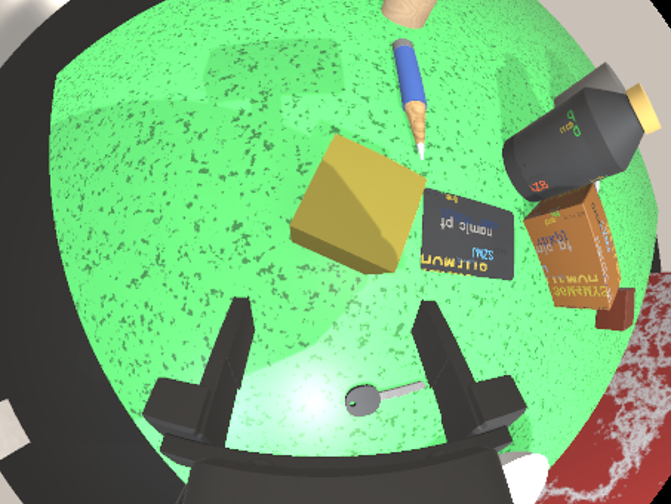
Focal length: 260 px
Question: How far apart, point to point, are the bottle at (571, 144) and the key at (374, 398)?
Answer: 8.1 inches

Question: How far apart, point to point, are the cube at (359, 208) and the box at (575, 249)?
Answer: 6.7 inches

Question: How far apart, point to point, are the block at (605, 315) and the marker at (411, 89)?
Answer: 12.4 inches

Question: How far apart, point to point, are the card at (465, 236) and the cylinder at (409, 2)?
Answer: 8.5 inches

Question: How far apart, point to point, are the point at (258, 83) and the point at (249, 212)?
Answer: 3.8 inches

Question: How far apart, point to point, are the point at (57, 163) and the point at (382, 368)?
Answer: 12.0 inches

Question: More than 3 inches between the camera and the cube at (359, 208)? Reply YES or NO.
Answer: YES

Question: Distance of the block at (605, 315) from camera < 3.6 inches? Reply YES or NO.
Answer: NO

